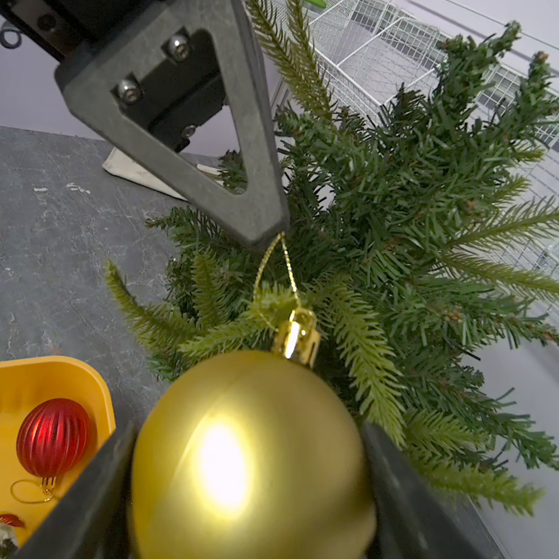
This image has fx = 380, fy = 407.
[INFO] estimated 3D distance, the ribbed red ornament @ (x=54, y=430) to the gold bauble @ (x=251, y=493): 306 millimetres.
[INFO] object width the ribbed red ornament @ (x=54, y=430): 55 millimetres.
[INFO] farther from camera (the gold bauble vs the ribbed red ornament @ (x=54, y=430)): The ribbed red ornament.
